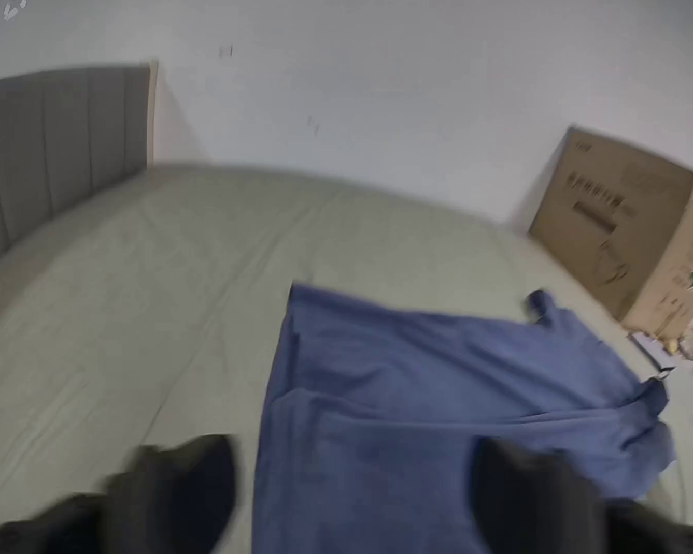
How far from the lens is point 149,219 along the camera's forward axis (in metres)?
0.457

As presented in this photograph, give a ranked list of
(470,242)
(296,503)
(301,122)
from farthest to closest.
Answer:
(301,122) → (470,242) → (296,503)

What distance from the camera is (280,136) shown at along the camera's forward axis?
0.910 m

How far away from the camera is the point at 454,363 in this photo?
1.012 feet

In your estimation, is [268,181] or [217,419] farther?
[268,181]

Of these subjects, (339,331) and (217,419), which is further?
(339,331)

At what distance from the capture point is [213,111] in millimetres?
845

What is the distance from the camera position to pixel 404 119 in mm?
890

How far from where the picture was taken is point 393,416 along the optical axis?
0.774 ft

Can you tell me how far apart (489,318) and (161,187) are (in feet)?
2.452

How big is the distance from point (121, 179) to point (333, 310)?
2.452ft

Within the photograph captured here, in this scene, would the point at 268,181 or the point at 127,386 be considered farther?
the point at 268,181

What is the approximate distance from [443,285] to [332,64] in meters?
0.790

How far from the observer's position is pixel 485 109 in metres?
0.856

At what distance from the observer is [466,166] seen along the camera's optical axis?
97.2cm

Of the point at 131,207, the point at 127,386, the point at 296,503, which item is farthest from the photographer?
the point at 131,207

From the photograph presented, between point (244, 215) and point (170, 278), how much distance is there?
23.5cm

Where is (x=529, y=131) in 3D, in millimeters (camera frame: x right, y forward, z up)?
(674, 883, 564)

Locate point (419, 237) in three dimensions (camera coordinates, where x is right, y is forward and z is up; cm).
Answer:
(15.5, 61.7, 8.6)

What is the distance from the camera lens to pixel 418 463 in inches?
7.95

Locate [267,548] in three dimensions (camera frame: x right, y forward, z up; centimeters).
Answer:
(-5.2, 12.7, -16.9)

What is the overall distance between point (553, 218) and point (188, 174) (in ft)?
4.069

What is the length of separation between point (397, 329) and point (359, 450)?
0.159 m
